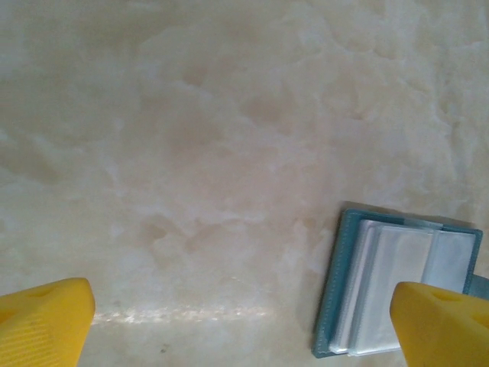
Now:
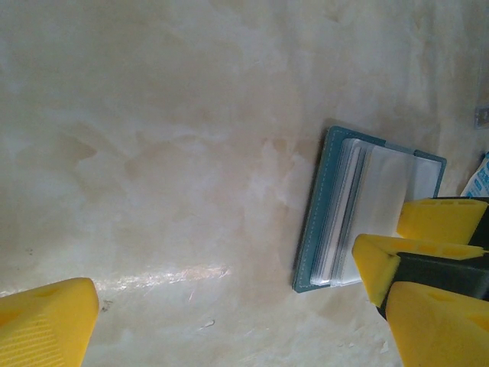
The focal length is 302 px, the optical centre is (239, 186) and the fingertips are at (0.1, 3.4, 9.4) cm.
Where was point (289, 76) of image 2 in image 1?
[317, 167]
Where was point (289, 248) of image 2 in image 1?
[312, 312]
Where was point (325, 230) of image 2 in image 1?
[343, 298]
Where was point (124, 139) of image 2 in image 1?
[187, 224]
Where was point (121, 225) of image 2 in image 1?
[180, 286]
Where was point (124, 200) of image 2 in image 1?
[184, 268]
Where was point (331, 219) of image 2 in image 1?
[347, 289]
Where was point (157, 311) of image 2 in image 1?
[202, 357]
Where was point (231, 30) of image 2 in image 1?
[269, 138]
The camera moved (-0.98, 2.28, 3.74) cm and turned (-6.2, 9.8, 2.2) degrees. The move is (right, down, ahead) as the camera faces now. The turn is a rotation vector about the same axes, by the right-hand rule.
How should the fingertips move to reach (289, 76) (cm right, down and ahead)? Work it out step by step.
Match in image 1: (317, 167)
Lens distortion: small
Without the rotation = (317, 167) rotated by (6.2, -9.8, -2.2) degrees = (263, 133)
Shift in y = 133 - 76 = 57 px
Pixels from centre = 133 - 186 = -53 px
Depth = (focal length × move down - pixels from centre × move ahead) / shift = (302 × 2.28 - (-53) × 3.74) / 57 = (688.56 - (-198.22)) / 57 = 886.78 / 57 = 15.6 cm
Right of the camera = (x - centre x) × depth / focal length = (289 - 239) × 15.6 / 302 = 2.6 cm
Down from the camera = (y - centre y) × depth / focal length = (76 - 186) × 15.6 / 302 = -5.7 cm
Offset = (right, down, depth) - fingertips = (2.6, -5.7, 15.6) - (0.1, 3.4, 9.4) = (2.5, -9.1, 6.2) cm
Would the fingertips close on that exact spot? no
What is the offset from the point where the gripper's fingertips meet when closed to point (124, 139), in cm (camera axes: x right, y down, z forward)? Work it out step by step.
Match in image 1: (187, 224)
Lens distortion: small
Without the rotation = (187, 224) rotated by (6.2, -9.8, -2.2) degrees = (133, 195)
Shift in y = 195 - 139 = 56 px
Pixels from centre = 195 - 186 = 9 px
Depth = (focal length × move down - pixels from centre × move ahead) / shift = (302 × 2.28 - 9 × 3.74) / 56 = (688.56 - 33.66) / 56 = 654.9 / 56 = 11.7 cm
Right of the camera = (x - centre x) × depth / focal length = (124 - 239) × 11.7 / 302 = -4.5 cm
Down from the camera = (y - centre y) × depth / focal length = (139 - 186) × 11.7 / 302 = -1.8 cm
Offset = (right, down, depth) - fingertips = (-4.5, -1.8, 11.7) - (0.1, 3.4, 9.4) = (-4.6, -5.2, 2.3) cm
Would the fingertips close on that exact spot? no
